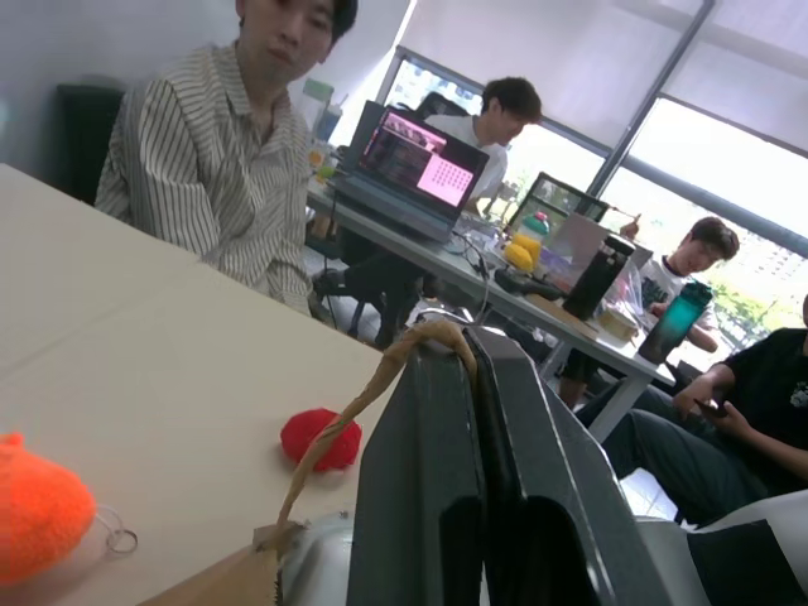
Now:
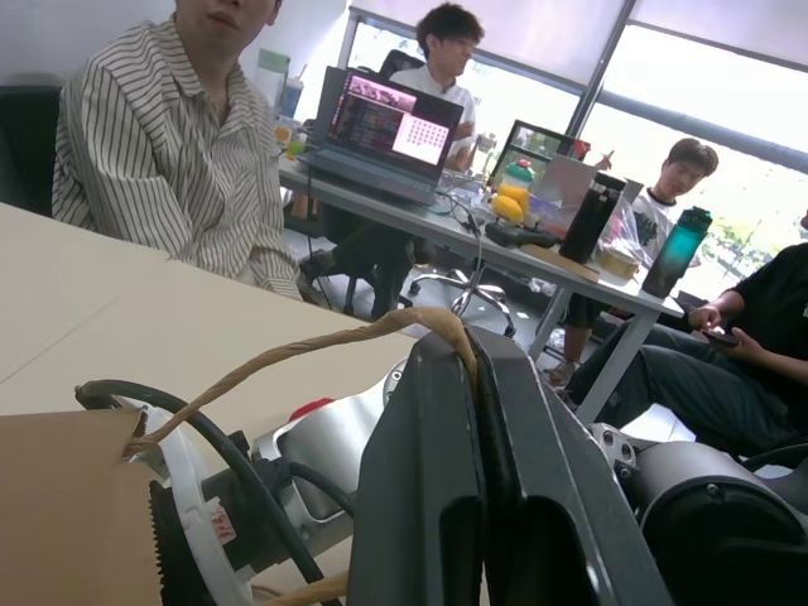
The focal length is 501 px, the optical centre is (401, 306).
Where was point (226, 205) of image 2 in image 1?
[255, 217]
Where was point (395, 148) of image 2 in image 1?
[420, 185]
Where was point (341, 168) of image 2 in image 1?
[366, 197]
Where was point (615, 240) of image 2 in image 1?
[619, 302]
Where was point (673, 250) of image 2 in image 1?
[672, 319]
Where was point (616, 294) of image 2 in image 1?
[612, 354]
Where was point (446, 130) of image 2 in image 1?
[470, 175]
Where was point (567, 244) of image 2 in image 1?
[571, 299]
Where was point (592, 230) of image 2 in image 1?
[597, 289]
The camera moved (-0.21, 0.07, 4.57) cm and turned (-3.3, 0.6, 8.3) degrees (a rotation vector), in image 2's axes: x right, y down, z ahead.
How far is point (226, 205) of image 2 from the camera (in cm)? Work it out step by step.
Match in image 1: (255, 217)
Lens distortion: small
Without the rotation = (255, 217) rotated by (3.3, -0.6, -8.3) degrees = (234, 209)
Shift in x = 234 - 226 = 8 px, too small to triangulate
Depth by eye ≈ 89.6 cm
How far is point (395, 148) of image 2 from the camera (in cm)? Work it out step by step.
Match in image 1: (420, 185)
Lens distortion: small
Without the rotation = (420, 185) rotated by (3.3, -0.6, -8.3) degrees = (395, 153)
Shift in y = 153 - 148 = 5 px, too small to triangulate
Depth by eye ≈ 135.4 cm
